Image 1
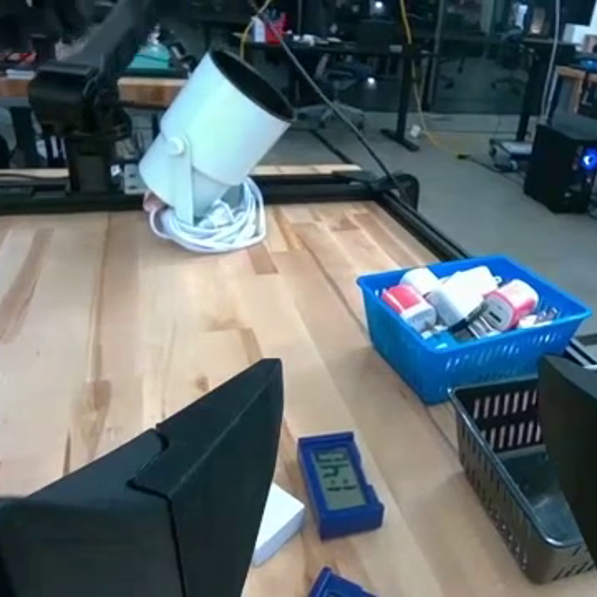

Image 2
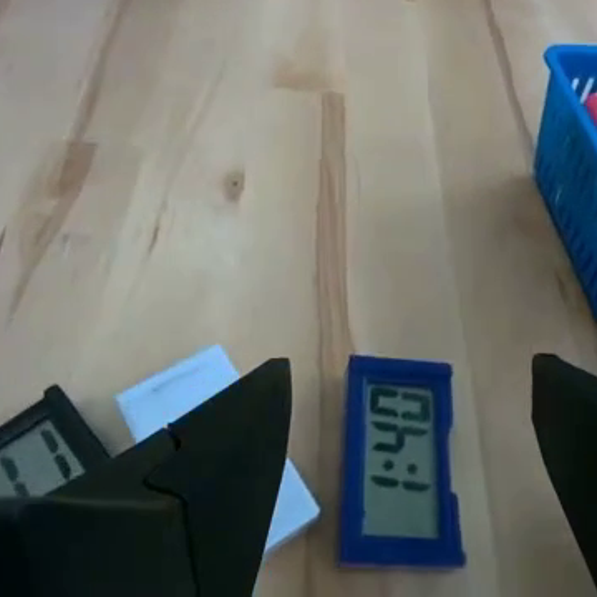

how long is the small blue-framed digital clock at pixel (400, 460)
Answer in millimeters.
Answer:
Probably 61 mm.
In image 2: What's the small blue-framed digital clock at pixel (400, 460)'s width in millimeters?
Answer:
About 32 mm across.
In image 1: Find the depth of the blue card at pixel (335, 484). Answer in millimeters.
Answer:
Looks like 304 mm.
